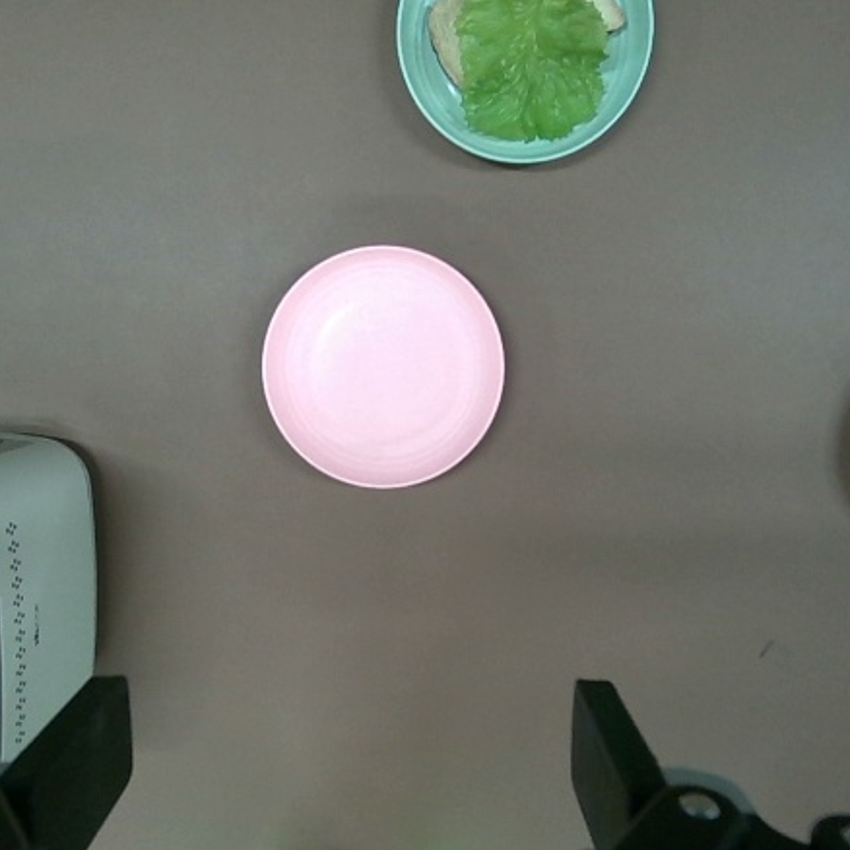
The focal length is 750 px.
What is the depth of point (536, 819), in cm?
69.7
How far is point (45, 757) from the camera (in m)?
0.118
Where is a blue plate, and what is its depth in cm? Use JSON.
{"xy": [433, 92], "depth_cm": 59.8}
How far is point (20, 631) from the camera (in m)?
0.538
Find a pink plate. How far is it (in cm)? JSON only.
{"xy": [381, 350], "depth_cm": 63.8}
